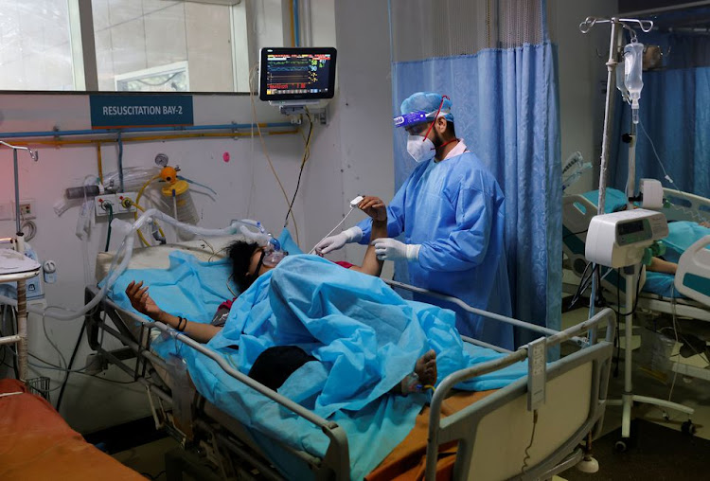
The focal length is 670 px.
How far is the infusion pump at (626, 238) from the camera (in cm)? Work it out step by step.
Edge pixels: (584, 245), (668, 232)
Actual size: about 31.5 cm
Apparent size = sqrt((668 - 584)^2 + (245 - 232)^2) = 85 px
Depth = focal length * actual size / apparent size = 670 * 31.5 / 85 = 248.3 cm
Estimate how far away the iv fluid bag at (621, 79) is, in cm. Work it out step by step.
Edge pixels: (621, 60), (628, 104)
Actual size: about 17.8 cm
Apparent size = sqrt((628 - 621)^2 + (104 - 60)^2) = 45 px
Depth = focal length * actual size / apparent size = 670 * 17.8 / 45 = 265.0 cm
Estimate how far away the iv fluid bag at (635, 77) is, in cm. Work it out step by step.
Edge pixels: (635, 41), (633, 123)
Actual size: about 31.9 cm
Apparent size = sqrt((635 - 633)^2 + (123 - 41)^2) = 82 px
Depth = focal length * actual size / apparent size = 670 * 31.9 / 82 = 260.6 cm
